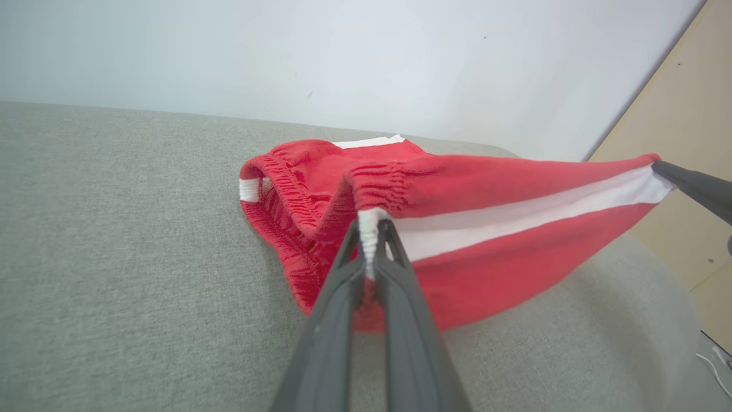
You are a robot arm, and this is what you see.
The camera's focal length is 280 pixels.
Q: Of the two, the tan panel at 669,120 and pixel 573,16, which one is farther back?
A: tan panel at 669,120
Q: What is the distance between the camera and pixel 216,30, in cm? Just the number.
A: 42.5
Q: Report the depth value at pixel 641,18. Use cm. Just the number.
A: 81.9
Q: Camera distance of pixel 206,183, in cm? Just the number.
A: 23.1
